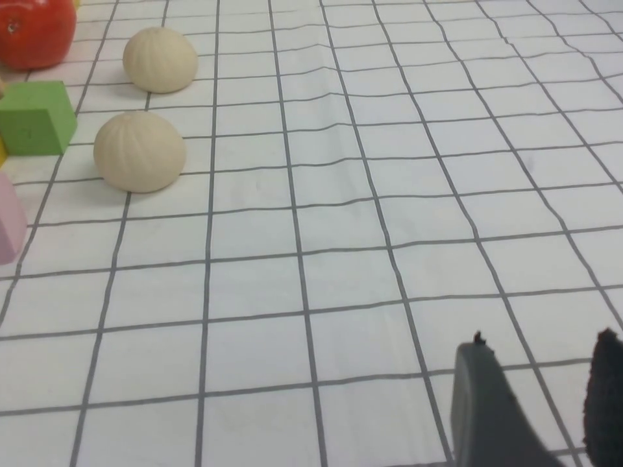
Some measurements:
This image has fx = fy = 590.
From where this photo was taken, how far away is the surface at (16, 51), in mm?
Roughly 440 mm.

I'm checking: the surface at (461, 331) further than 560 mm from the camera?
Nope.

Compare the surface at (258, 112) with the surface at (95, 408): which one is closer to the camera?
The surface at (95, 408).

